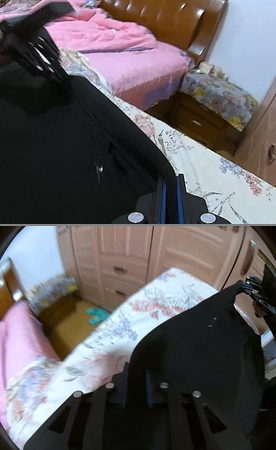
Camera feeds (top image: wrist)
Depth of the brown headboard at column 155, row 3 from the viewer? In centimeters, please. Close to 154.0 centimeters.
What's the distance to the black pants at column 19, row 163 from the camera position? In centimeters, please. Close to 15.9 centimeters.
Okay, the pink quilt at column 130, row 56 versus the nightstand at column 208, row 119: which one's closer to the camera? The closer one is the pink quilt.
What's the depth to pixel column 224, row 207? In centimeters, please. It's about 24.2 centimeters away.
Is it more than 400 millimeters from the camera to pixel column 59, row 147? Nope.
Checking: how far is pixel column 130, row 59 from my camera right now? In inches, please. I'd estimate 40.6 inches.
